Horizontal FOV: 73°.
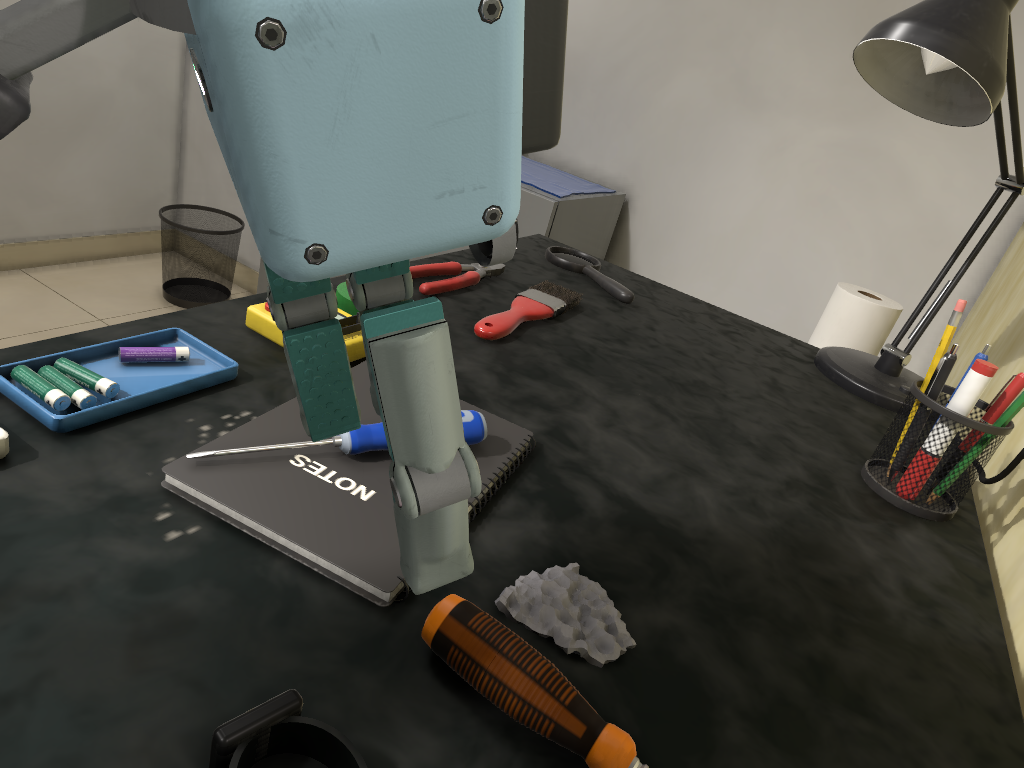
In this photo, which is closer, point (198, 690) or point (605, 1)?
point (198, 690)

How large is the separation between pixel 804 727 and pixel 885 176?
1470 millimetres

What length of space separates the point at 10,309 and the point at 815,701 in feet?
7.711

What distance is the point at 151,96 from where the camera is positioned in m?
2.385

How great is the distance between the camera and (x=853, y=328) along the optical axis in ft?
3.800

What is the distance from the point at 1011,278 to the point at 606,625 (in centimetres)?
127.4

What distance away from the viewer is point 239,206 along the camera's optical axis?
2.493 m

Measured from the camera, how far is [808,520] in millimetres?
546

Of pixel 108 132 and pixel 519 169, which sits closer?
pixel 519 169

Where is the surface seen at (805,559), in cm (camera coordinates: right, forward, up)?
(21.0, 49.6, -12.5)

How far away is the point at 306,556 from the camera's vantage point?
364 millimetres

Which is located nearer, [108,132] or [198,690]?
[198,690]

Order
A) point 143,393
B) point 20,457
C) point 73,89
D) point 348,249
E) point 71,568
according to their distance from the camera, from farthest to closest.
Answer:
point 73,89 → point 143,393 → point 20,457 → point 71,568 → point 348,249

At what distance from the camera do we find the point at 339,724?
289 millimetres

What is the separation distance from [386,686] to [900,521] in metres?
0.474

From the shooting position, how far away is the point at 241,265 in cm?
255.8

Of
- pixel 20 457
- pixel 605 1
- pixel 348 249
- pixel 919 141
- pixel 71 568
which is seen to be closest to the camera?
pixel 348 249

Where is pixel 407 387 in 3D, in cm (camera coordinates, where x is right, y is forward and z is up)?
(-2.3, 15.2, -0.1)

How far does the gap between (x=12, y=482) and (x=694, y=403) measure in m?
0.553

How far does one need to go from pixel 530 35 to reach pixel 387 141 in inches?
1.86

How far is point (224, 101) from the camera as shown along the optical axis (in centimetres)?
10.5

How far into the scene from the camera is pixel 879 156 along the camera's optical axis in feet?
4.939

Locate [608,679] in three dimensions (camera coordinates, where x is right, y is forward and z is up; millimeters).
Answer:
(49, 350, -149)
